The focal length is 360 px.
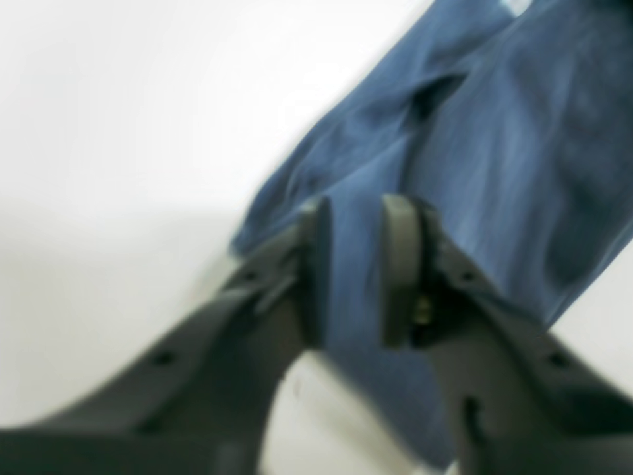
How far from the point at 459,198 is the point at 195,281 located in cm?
16.3

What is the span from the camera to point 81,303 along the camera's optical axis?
0.735ft

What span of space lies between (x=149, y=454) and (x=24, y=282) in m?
0.235

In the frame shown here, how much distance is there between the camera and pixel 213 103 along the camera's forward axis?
21.5 centimetres

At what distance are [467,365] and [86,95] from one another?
0.244 metres

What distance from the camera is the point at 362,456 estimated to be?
0.215m

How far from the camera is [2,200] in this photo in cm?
22.7

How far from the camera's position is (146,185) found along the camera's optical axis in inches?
8.64

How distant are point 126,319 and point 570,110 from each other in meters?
0.298

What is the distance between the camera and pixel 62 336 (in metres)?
0.225

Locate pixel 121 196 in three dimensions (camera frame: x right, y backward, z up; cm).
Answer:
(-11.0, -22.1, 2.3)

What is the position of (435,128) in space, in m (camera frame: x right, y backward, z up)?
(0.072, -0.208, 0.065)

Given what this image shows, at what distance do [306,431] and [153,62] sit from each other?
232 mm

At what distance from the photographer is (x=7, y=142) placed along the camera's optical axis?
0.742ft

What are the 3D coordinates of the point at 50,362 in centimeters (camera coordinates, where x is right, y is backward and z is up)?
(-15.1, -22.5, -7.2)

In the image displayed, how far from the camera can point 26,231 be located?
0.742ft

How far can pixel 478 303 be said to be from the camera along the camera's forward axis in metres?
0.070

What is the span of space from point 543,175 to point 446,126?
0.228 feet
